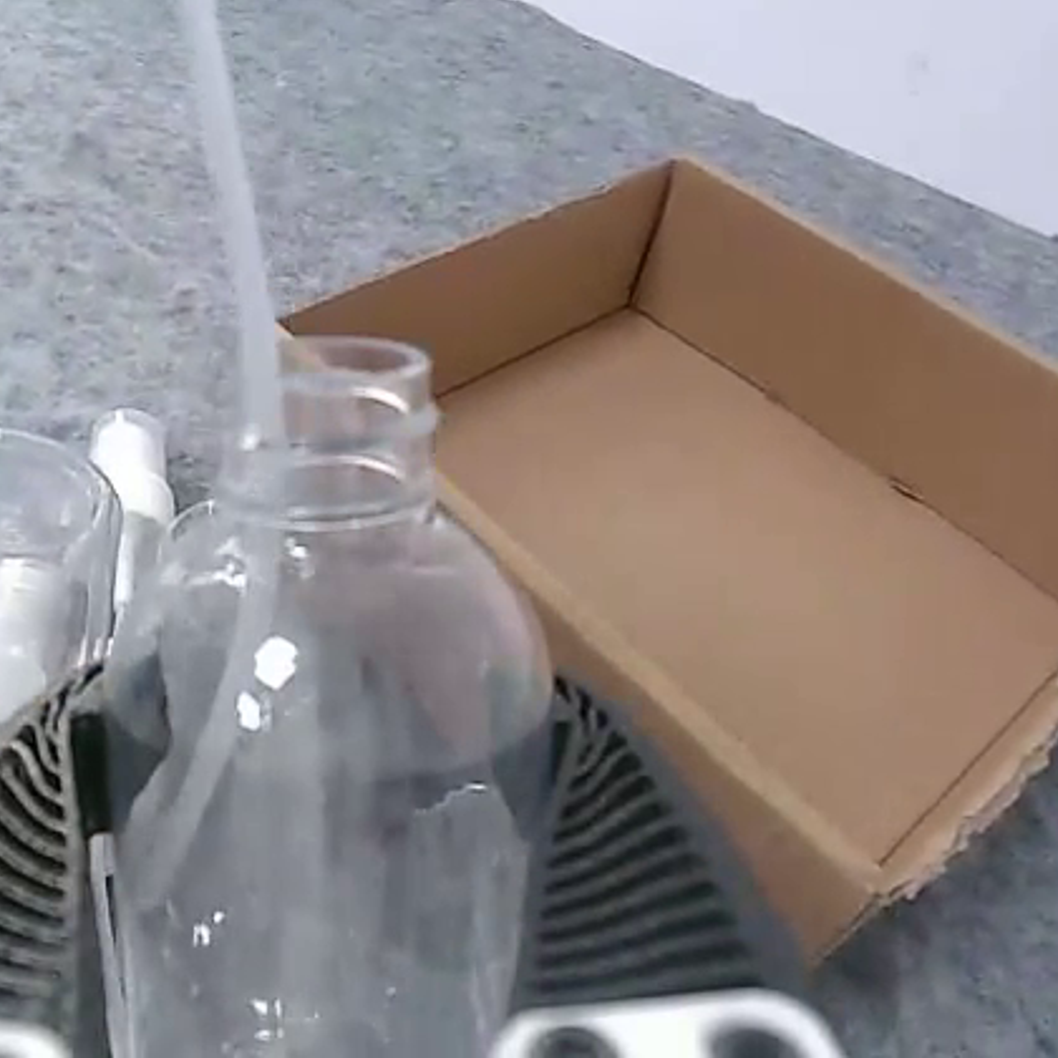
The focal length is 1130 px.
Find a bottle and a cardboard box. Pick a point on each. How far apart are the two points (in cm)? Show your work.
Bottle: at (331, 678), depth ≈ 10.2 cm
Cardboard box: at (835, 530), depth ≈ 31.0 cm
Offset across the image ≈ 12.8 cm
Depth offset = 31.0 - 10.2 = 20.8 cm
Straight-line distance = √(offset across the image² + depth offset²) = √(12.8² + 20.8²) = 24.4 cm
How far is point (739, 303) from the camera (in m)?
0.332
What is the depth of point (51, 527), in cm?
26.3
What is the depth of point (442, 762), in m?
0.104
